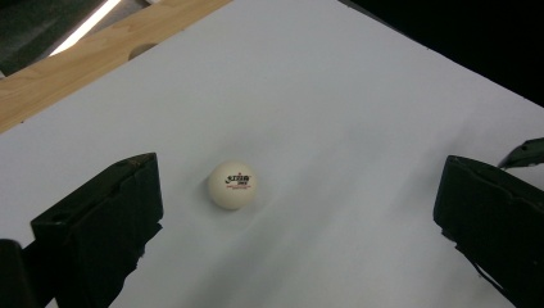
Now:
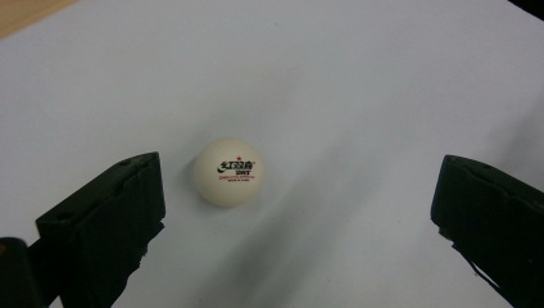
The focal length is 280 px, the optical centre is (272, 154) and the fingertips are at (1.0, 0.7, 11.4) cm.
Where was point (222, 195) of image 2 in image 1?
[228, 200]
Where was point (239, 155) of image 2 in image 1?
[239, 171]
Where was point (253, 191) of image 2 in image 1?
[250, 197]
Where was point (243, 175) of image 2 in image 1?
[242, 185]
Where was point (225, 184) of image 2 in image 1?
[230, 191]
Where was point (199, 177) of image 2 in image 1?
[212, 188]
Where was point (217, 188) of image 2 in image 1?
[224, 194]
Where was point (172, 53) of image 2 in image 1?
[189, 102]
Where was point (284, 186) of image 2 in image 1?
[275, 194]
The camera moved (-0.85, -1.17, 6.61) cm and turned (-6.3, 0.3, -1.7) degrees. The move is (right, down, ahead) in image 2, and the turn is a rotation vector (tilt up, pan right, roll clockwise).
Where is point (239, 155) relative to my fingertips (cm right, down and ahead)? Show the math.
Same point in image 1: (239, 171)
Lens distortion: small
Corrected for the turn = (239, 171) rotated by (6.3, -0.3, 1.7) degrees = (237, 139)
Disparity in y = 139 − 155 = -16 px
Pixels from centre = 139 − 154 = -15 px
Depth = (focal length × move down − pixels from centre × move ahead) / disparity = (280 × (-1.17) − (-15) × 6.61) / (-16) = (-327.6 − (-99.15)) / (-16) = -228.45 / (-16) = 14.3 cm
Right of the camera = (x − centre x) × depth / focal length = (239 − 272) × 14.3 / 280 = -1.7 cm
Down from the camera = (y − centre y) × depth / focal length = (155 − 154) × 14.3 / 280 = 0.1 cm
From the fingertips = (right, down, depth) − fingertips = (-1.7, 0.1, 14.3) − (1.0, 0.7, 11.4) = (-2.7, -0.6, 2.9) cm
Between the fingers? no
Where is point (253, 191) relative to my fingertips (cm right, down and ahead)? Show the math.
Same point in image 1: (250, 197)
Lens distortion: small
Corrected for the turn = (250, 197) rotated by (6.3, -0.3, 1.7) degrees = (248, 165)
Disparity in y = 165 − 191 = -26 px
Pixels from centre = 165 − 154 = 11 px
Depth = (focal length × move down − pixels from centre × move ahead) / disparity = (280 × (-1.17) − 11 × 6.61) / (-26) = (-327.6 − 72.71) / (-26) = -400.31 / (-26) = 15.4 cm
Right of the camera = (x − centre x) × depth / focal length = (253 − 272) × 15.4 / 280 = -1.0 cm
Down from the camera = (y − centre y) × depth / focal length = (191 − 154) × 15.4 / 280 = 2.0 cm
From the fingertips = (right, down, depth) − fingertips = (-1.0, 2.0, 15.4) − (1.0, 0.7, 11.4) = (-2.0, 1.3, 4.0) cm
Between the fingers? no
